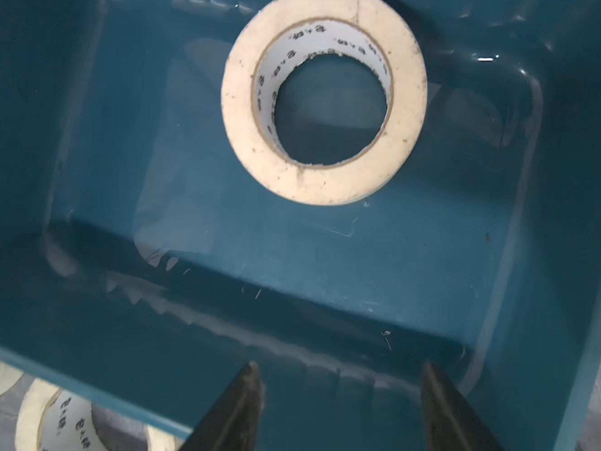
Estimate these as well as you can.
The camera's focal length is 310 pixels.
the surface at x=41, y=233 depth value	10.0 inches
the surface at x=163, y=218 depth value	9.5 inches
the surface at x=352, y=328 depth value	8.2 inches
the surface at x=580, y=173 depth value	5.5 inches
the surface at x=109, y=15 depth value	9.4 inches
